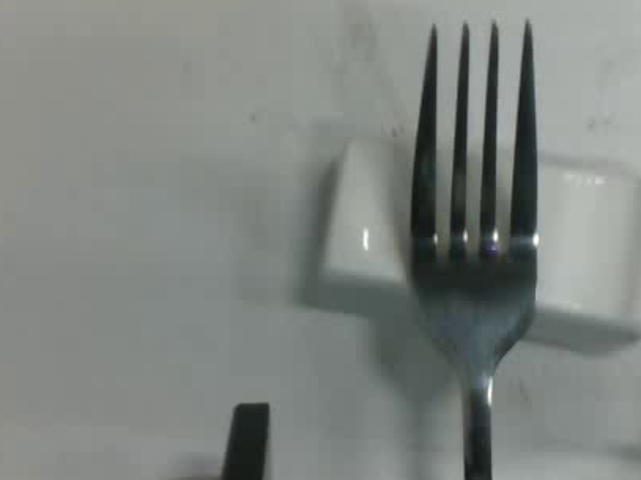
Q: Where along the depth axis is the point at [14, 329], counting from the camera?
A: 24.5cm
Q: i need the depth for the fork seen at [474, 302]
A: 21.4cm
Q: Estimate the camera's range to the point at [251, 291].
A: 24.0cm
Q: Find the distance between the point at [507, 128] and the camera.
A: 24.5cm
Q: Range to the point at [421, 433]?
A: 23.0cm
Q: does the point at [392, 406] exceed 40cm in distance from the camera
A: Nope
